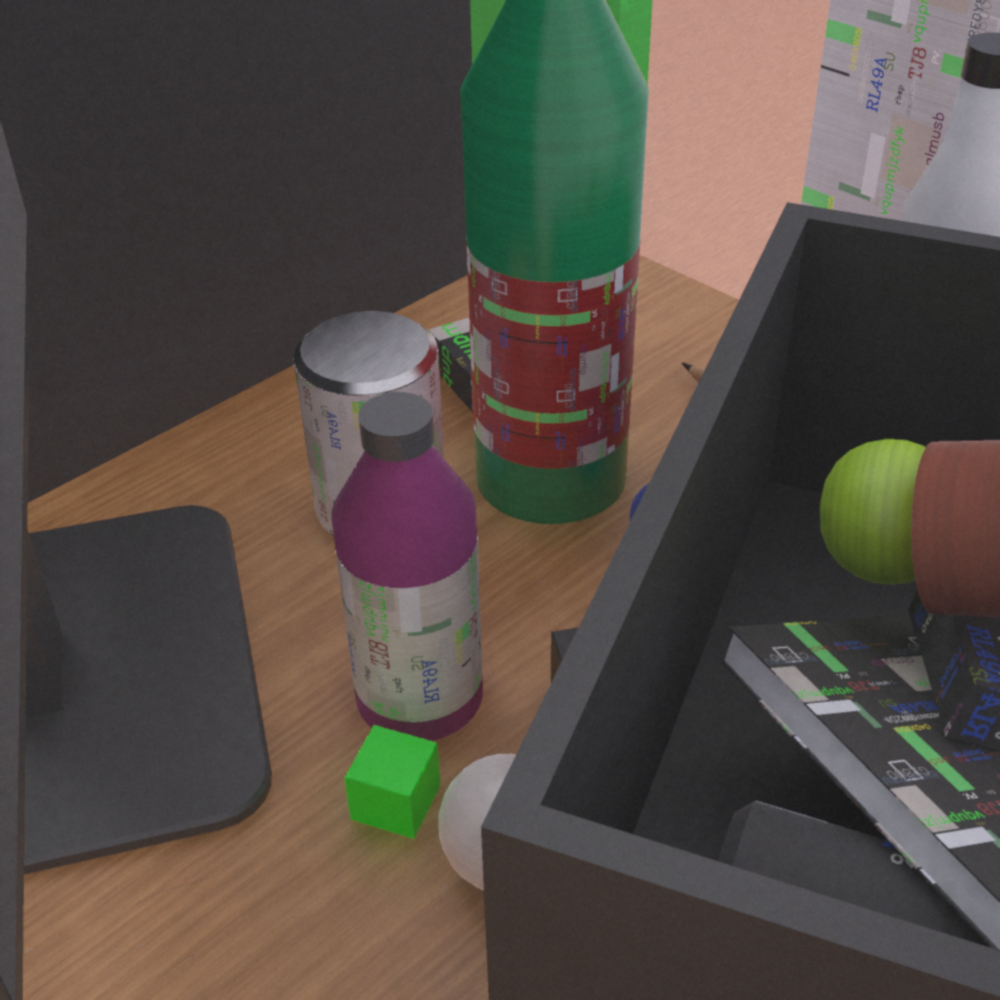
How far apart are the block at [393, 781] and the bottle at [409, 575] in real space, point to point (inches)?

About 3.6 in

please estimate depth for the block at [393, 781]
(in inches)

About 22.0 in

Compared to the bottle at [409, 575], how much farther from the lens is the spot at pixel [599, 412] (inches)?

About 5.7 in

What is the range offset of the spot at pixel [187, 275] behind the spot at pixel [18, 638] (inches)?

About 16.2 in

Under 60 in from the camera, the spot at pixel [158, 508]? (Y/N)

Y

Is the spot at pixel [455, 327] less than 80 in out from the lens? (Y/N)

Y

I'd like to know the distance between the spot at pixel [187, 275] and the spot at pixel [18, 638]. (in inches)

About 18.2 in

